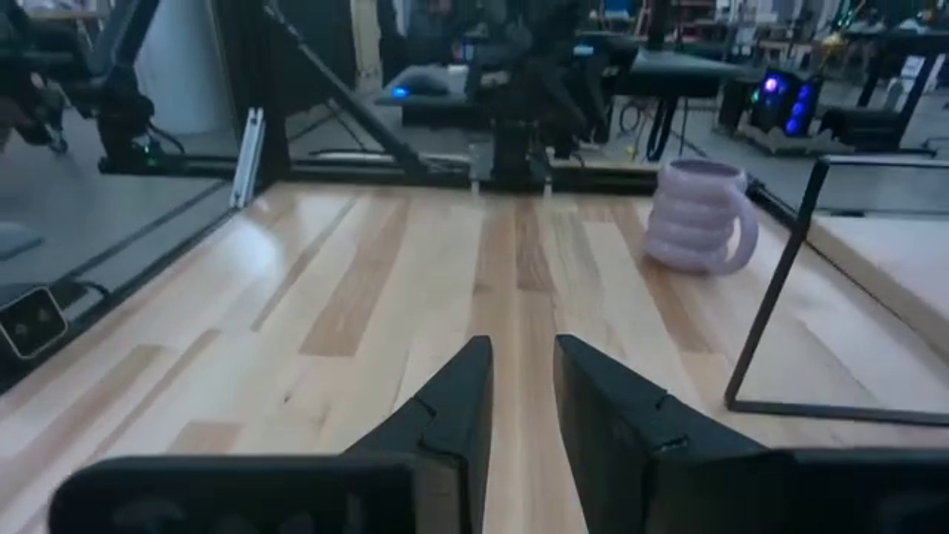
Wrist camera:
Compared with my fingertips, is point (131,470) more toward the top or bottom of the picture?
bottom
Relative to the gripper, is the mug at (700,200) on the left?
no
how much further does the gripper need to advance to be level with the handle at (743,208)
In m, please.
0.339 meters
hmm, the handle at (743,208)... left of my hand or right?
right
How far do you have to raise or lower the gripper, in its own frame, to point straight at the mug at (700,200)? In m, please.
0.047 meters down
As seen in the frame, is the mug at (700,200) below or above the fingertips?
above
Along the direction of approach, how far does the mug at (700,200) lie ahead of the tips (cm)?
37.1 centimeters
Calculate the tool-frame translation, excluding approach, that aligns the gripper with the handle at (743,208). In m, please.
0.235 meters to the right, then 0.046 meters down
